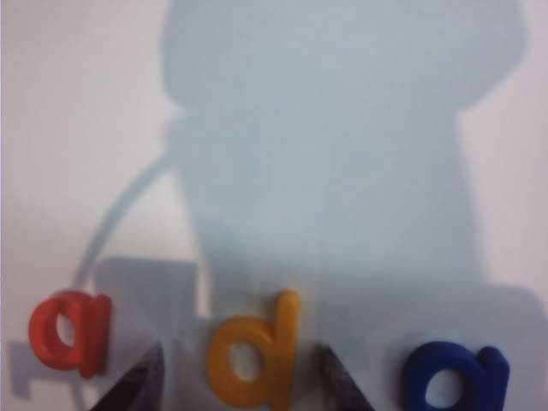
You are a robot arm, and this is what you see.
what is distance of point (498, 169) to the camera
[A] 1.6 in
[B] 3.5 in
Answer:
B
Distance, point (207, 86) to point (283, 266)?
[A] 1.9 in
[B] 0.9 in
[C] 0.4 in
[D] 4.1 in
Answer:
A
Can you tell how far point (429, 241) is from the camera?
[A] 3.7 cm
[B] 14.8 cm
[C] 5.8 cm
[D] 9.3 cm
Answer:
D
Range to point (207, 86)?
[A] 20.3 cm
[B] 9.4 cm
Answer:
B
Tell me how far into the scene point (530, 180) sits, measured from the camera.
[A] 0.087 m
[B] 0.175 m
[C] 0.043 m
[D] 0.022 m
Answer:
A
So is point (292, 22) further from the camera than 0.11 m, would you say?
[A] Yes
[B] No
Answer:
B
